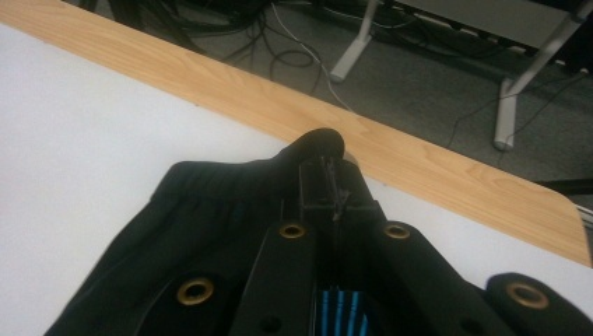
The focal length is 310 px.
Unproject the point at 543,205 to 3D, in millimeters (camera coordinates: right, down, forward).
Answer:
(256, 39, 313)

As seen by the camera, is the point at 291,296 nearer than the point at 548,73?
Yes

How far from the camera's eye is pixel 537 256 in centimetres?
25.2

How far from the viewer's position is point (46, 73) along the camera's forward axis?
1.011 ft

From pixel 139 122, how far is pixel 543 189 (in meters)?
0.420

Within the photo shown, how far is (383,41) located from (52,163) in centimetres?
164.3

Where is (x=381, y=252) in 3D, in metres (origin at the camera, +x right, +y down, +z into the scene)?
(0.019, 0.019, 0.066)

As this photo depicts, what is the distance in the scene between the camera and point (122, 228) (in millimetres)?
221

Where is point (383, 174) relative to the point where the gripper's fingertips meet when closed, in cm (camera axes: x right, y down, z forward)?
(8.2, 0.0, 20.1)

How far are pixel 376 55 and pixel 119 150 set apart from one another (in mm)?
1480

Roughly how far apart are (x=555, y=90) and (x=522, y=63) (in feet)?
0.719

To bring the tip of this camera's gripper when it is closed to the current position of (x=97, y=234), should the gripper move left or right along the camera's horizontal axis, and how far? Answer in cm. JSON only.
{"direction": "left", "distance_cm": 15.2}

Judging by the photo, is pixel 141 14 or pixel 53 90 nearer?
pixel 53 90

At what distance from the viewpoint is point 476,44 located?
1.696 m

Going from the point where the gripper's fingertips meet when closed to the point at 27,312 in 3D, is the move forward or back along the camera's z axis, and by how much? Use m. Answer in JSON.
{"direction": "forward", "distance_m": 0.072}

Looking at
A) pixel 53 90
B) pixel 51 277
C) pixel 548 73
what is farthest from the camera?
pixel 548 73

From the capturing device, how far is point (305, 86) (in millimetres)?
1326

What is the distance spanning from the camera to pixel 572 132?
4.489 feet

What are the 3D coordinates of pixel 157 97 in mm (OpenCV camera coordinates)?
(-141, -71, 308)

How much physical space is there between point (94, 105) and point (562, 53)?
82.33 inches

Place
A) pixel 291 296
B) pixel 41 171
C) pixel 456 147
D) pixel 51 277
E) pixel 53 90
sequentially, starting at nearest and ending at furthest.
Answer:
1. pixel 291 296
2. pixel 51 277
3. pixel 41 171
4. pixel 53 90
5. pixel 456 147

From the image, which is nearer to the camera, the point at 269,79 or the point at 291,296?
the point at 291,296

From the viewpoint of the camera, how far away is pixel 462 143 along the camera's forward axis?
123.6 centimetres

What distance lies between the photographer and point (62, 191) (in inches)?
9.24

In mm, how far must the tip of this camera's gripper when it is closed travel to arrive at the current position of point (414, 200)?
188

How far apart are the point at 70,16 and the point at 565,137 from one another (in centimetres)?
177.1

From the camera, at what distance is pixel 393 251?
0.066 metres
